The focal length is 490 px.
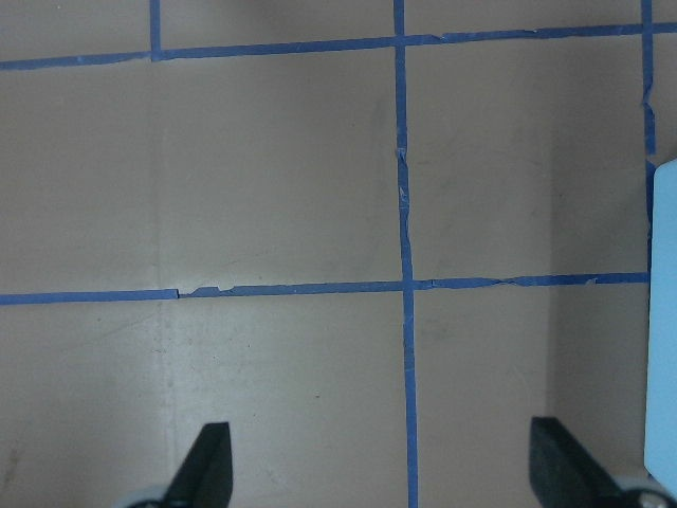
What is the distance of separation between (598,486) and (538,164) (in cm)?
41.7

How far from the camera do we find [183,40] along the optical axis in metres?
0.488

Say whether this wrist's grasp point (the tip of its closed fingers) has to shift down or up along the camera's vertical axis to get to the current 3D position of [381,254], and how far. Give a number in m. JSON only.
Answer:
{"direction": "up", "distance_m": 0.057}

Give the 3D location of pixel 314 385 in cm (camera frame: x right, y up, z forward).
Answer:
(-2.6, -13.3, 49.8)

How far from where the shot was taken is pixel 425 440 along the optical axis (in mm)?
495

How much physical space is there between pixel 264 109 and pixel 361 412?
0.318m

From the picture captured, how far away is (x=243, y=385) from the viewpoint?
50.1 cm

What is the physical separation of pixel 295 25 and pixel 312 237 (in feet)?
0.683

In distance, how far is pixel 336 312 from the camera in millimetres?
494

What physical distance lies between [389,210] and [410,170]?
43mm

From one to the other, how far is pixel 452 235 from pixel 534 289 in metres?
0.097

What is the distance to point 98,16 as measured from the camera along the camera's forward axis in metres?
0.490

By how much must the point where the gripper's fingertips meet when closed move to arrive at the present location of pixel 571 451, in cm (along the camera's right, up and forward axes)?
(4.6, 0.9, -3.8)

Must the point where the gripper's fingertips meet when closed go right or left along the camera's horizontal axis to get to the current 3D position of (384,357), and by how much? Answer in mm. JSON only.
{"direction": "right", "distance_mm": 32}

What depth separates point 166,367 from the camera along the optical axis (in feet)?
1.653

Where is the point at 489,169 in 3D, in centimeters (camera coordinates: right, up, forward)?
(14.5, 8.2, 48.0)

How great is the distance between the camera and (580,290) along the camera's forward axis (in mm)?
482

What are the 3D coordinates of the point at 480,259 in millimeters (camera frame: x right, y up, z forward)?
(138, -6, 485)

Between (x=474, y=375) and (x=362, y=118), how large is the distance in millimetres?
278

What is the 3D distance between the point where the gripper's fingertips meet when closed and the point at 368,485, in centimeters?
38.4

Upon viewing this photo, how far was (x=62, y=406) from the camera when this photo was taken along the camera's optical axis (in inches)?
20.10

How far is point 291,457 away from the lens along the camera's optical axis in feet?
1.648
